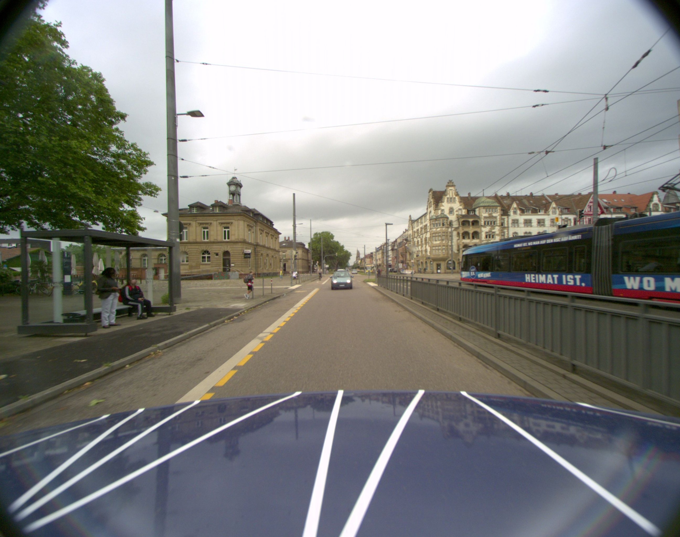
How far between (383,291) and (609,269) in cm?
1024

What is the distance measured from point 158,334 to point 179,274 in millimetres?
37137

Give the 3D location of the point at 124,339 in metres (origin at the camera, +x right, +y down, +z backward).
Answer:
(-5.23, 1.65, -5.76)

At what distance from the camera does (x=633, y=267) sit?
8.79m

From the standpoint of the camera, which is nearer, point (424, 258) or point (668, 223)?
point (668, 223)

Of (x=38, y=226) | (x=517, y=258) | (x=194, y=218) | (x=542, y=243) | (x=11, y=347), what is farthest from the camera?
(x=194, y=218)

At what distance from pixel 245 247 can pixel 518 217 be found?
69.7m

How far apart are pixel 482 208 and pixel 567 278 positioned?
6036 centimetres

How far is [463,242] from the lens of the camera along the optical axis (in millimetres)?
63202

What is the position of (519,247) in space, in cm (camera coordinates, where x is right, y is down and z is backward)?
(1083, -141, -1451)

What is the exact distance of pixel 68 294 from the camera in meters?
14.6

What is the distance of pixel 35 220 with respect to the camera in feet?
79.5

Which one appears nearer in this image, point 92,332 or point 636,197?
point 92,332

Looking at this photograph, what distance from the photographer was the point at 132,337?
5.96 meters

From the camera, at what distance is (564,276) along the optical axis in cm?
1155

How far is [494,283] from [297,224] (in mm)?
28413

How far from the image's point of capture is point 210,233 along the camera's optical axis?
3725cm

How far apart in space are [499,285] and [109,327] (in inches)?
782

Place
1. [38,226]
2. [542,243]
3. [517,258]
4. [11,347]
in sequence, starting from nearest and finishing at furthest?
[11,347]
[542,243]
[517,258]
[38,226]

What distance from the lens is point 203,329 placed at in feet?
22.6

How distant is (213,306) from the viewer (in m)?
10.9

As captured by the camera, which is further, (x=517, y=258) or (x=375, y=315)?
(x=517, y=258)

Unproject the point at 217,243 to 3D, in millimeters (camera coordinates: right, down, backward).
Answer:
(-19267, -4310, -37168)
